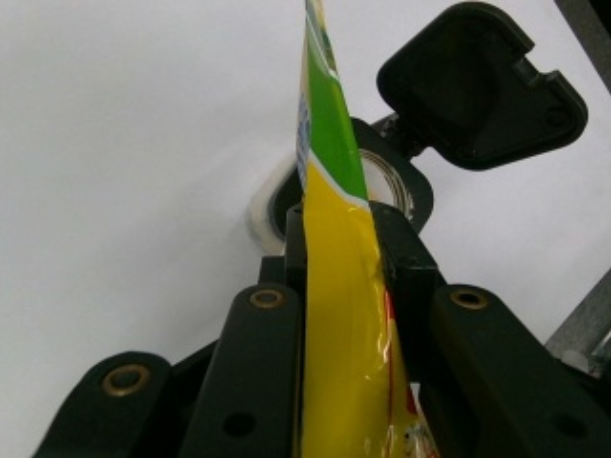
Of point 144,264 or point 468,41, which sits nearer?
point 468,41

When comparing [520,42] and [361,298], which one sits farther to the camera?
[520,42]

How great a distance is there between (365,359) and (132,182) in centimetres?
21.7

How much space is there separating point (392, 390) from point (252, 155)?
0.222 m

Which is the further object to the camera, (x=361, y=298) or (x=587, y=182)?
(x=587, y=182)

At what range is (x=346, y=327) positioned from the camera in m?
0.080

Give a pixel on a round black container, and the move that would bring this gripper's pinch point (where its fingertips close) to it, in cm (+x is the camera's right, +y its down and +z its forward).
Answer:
[401,187], offset (4.2, -2.4, 10.7)

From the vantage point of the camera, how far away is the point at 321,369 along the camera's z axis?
77mm

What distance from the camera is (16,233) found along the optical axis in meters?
0.232

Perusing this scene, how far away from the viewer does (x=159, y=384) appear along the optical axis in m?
0.060

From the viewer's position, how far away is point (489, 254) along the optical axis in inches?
13.10

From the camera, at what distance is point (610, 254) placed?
372 millimetres

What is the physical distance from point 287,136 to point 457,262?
0.163 metres

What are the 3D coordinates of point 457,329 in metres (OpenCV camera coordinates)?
(0.025, 0.017, 0.069)

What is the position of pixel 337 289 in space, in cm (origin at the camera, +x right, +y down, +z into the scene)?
(0.6, 1.2, 8.4)

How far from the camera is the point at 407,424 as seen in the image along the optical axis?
0.075m

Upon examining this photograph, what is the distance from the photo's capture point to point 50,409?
234 mm

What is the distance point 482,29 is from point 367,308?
0.398ft
